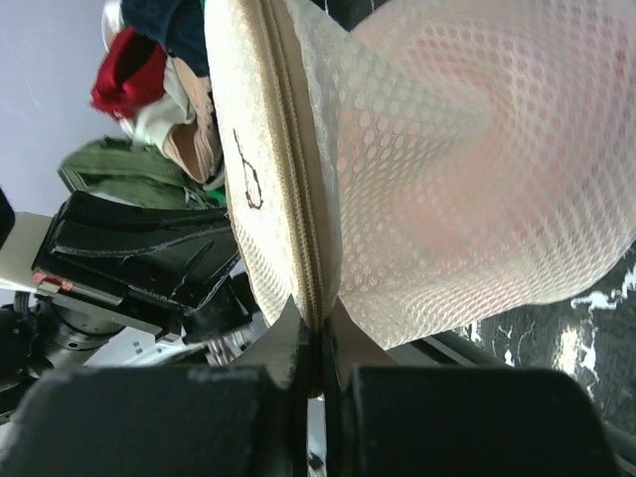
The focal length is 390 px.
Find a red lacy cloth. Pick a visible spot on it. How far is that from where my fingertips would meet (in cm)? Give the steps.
Where the fingertips would meet: pixel (317, 293), depth ≈ 14.9 cm
Red lacy cloth: pixel (129, 83), depth ≈ 40.0 cm
Forward = object depth - fingertip depth = 40.0 - 14.9 = 25.1 cm
Right of the fingertips ≈ -19.8 cm
Down from the fingertips ≈ -18.4 cm
Total distance = sqrt(forward^2 + right^2 + down^2) = sqrt(25.1^2 + (-19.8)^2 + (-18.4)^2) = 36.9 cm
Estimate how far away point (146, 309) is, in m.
0.252
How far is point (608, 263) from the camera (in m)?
0.175
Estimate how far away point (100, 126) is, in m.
0.645
